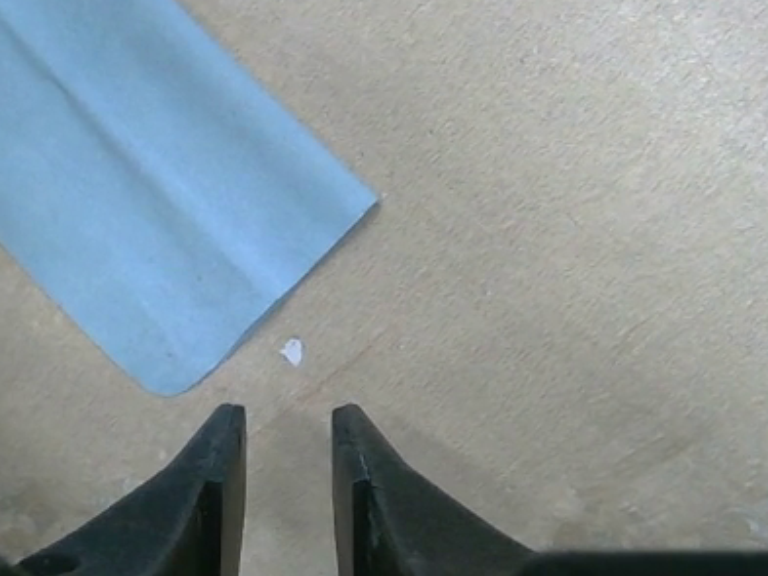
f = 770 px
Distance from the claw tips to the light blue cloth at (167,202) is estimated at 60 mm.
